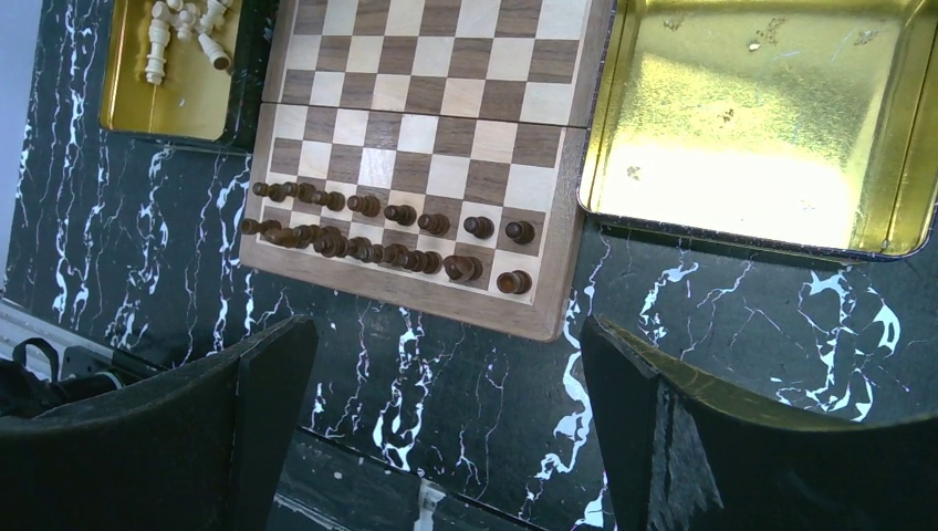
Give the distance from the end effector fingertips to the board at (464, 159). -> Roughly 21.7 cm.
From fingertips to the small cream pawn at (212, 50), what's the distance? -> Close to 44.4 cm.
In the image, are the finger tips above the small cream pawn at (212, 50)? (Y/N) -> N.
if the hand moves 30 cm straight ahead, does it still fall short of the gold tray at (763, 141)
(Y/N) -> N
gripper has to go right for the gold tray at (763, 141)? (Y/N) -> Y
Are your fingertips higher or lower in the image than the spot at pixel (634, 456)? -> The fingertips are higher in the image.
